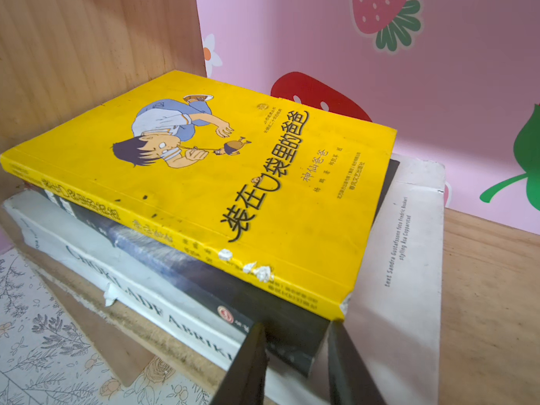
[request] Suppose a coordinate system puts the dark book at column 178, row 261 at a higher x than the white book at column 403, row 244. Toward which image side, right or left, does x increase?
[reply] Left
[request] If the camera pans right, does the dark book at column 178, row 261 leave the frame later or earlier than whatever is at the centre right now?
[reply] Earlier
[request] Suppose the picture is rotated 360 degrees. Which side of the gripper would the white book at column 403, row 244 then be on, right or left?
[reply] Right
